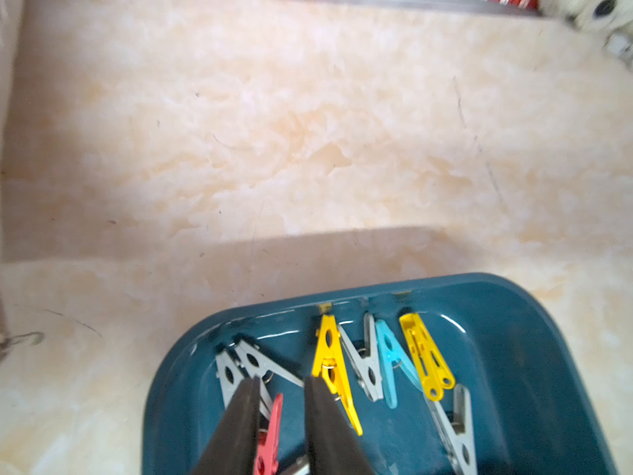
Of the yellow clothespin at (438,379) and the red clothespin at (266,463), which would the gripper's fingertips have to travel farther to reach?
yellow clothespin
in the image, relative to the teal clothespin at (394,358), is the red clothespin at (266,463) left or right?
left
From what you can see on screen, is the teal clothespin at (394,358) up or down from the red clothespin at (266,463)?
up
